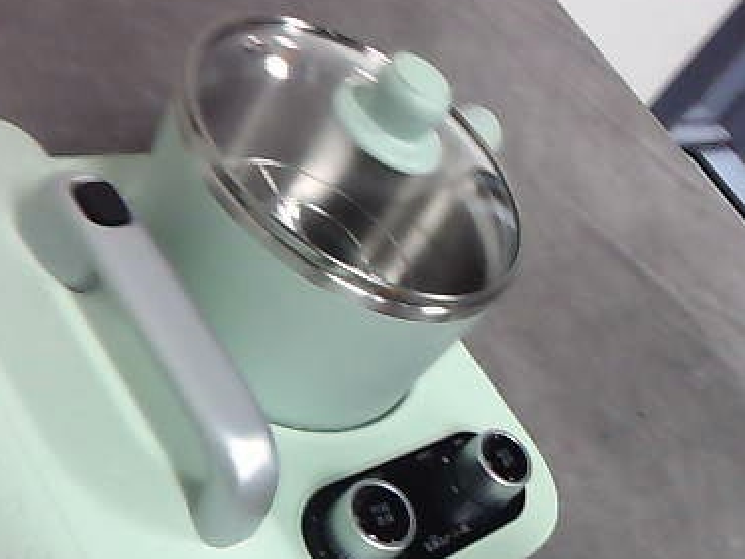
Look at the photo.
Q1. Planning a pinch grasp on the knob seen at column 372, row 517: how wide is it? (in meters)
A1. The width of the knob seen at column 372, row 517 is 0.036 m.

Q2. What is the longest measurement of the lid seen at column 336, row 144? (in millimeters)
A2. The overall length of the lid seen at column 336, row 144 works out to 153 mm.

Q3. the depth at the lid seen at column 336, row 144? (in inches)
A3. The estimated depth of the lid seen at column 336, row 144 from the camera is 15.2 in.

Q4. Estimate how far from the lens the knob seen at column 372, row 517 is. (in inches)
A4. The range from the camera to the knob seen at column 372, row 517 is 14.3 in.

